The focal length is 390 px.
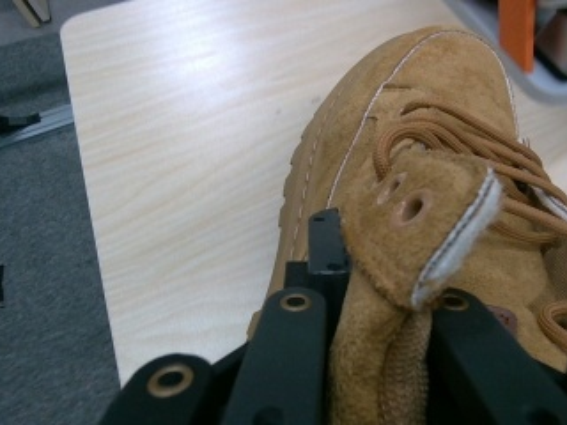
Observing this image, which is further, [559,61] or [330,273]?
[559,61]

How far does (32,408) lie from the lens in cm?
83.8

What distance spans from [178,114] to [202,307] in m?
0.17

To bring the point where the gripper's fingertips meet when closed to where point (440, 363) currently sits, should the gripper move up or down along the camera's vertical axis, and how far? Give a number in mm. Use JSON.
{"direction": "down", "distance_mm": 18}

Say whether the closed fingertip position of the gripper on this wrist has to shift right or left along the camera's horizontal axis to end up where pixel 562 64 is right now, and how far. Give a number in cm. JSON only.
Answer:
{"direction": "right", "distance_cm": 19.9}

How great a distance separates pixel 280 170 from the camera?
0.29 m

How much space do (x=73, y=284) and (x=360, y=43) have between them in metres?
0.89

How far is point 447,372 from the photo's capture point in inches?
2.39

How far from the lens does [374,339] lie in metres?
0.07

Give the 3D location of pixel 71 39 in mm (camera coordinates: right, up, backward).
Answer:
(-200, 164, -383)

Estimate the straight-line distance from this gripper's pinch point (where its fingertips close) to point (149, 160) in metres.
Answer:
0.23

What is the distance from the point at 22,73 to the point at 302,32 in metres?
1.33

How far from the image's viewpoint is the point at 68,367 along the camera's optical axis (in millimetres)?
866

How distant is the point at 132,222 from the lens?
0.920 feet

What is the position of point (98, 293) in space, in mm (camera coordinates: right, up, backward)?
(-429, -188, -937)

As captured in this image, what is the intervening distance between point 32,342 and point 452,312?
105.1 centimetres

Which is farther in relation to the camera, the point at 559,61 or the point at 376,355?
the point at 559,61

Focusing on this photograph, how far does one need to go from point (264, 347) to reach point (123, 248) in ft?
0.77

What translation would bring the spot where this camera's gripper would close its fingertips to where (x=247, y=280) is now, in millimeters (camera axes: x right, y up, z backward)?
(-43, -37, -140)

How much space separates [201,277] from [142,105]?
166 millimetres

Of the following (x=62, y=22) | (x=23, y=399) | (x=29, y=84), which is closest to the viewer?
(x=23, y=399)

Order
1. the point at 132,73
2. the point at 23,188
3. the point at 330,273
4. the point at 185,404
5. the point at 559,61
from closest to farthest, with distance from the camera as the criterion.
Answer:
the point at 185,404 → the point at 330,273 → the point at 559,61 → the point at 132,73 → the point at 23,188

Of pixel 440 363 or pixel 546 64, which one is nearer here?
pixel 440 363

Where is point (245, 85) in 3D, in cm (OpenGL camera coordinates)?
(-3.2, 10.9, -33.4)

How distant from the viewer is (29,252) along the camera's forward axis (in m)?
1.01

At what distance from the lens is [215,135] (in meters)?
0.31

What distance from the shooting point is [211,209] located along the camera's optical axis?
0.28 meters
